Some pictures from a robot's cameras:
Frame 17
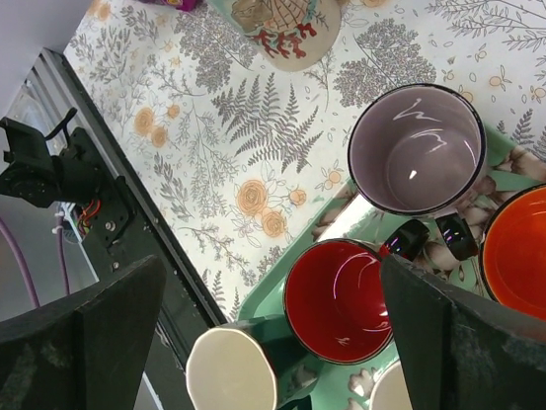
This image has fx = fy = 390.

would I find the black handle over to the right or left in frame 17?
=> right
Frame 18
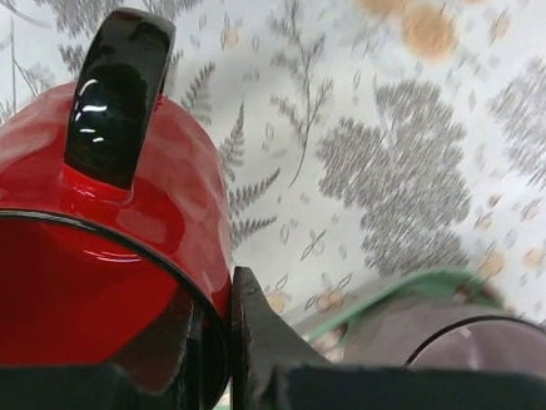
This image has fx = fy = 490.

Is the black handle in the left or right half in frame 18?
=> left
